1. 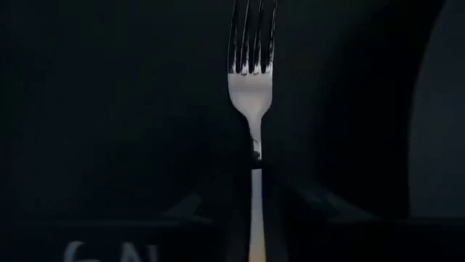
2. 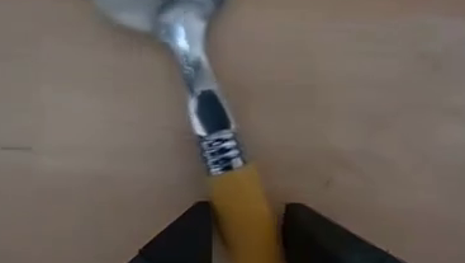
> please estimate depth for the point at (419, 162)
10.4 cm
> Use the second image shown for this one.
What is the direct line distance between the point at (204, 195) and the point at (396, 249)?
5.2 cm
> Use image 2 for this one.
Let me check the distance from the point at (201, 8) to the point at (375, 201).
6.5 cm
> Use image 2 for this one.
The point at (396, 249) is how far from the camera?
10.6 cm
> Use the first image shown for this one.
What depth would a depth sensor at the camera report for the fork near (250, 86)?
9.9 cm
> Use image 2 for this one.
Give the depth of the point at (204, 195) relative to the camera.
10.8 cm
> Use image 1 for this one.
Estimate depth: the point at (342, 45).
11.0 cm
